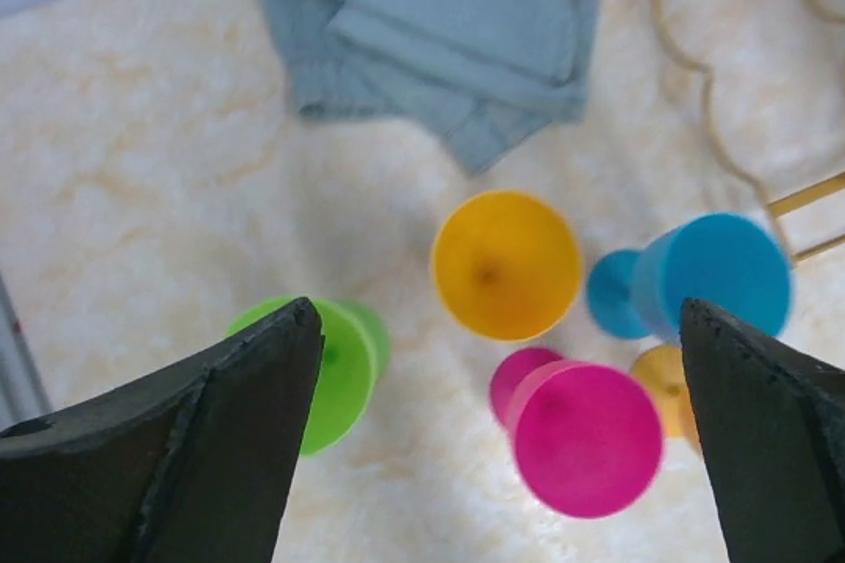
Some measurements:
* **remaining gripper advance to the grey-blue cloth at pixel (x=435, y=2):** 370mm
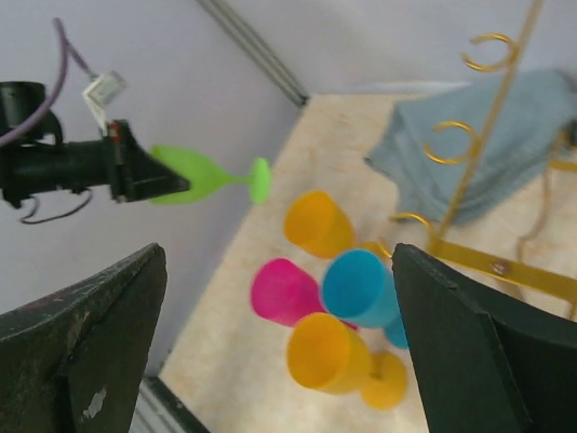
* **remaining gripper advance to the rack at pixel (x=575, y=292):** 14mm
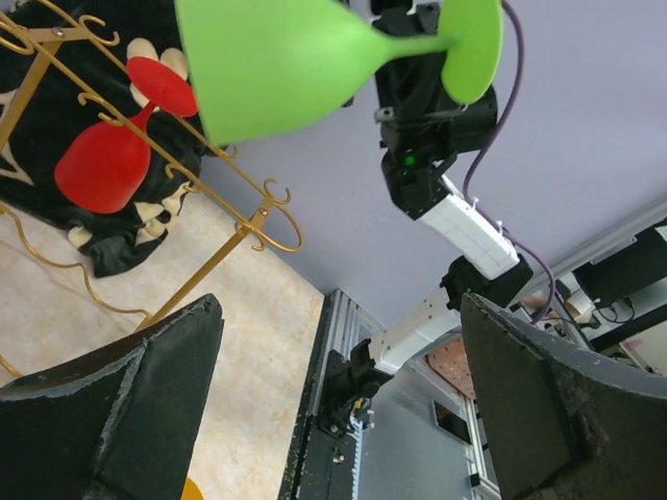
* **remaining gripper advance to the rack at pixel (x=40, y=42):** 253mm
